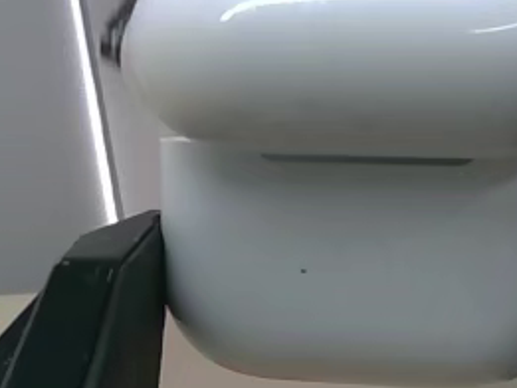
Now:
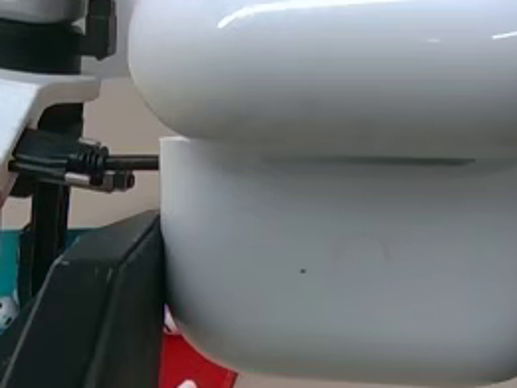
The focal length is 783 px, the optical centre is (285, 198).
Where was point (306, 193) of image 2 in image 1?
moved
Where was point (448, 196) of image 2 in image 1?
moved
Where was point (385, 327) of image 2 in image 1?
moved
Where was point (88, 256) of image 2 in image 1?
on the gripper
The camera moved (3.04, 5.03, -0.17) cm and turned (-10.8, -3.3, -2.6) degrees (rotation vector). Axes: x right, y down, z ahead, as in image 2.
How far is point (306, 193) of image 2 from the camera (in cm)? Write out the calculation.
In image 1: it moved, so can't triangulate
Depth ≈ 8.9 cm
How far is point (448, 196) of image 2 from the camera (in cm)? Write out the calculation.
In image 1: it moved, so can't triangulate
Depth ≈ 8.7 cm
